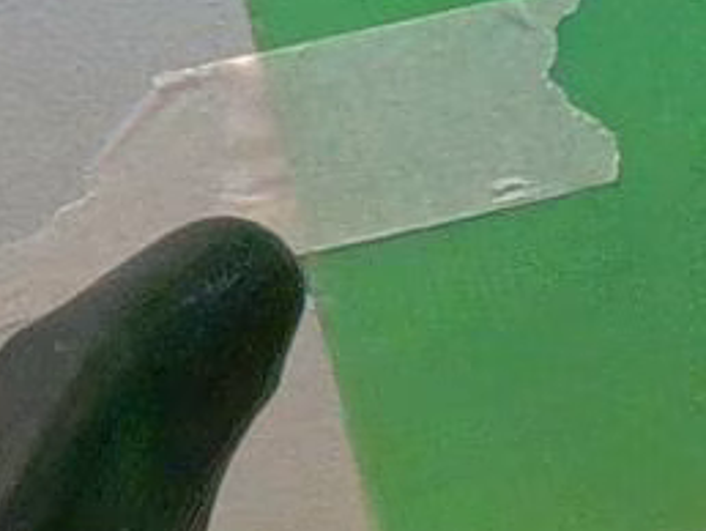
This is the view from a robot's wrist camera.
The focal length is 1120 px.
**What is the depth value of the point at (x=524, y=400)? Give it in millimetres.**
Approximately 263 millimetres.

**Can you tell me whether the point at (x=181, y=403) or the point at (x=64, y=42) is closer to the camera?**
The point at (x=181, y=403) is in front.

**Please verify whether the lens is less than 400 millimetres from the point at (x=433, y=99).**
yep

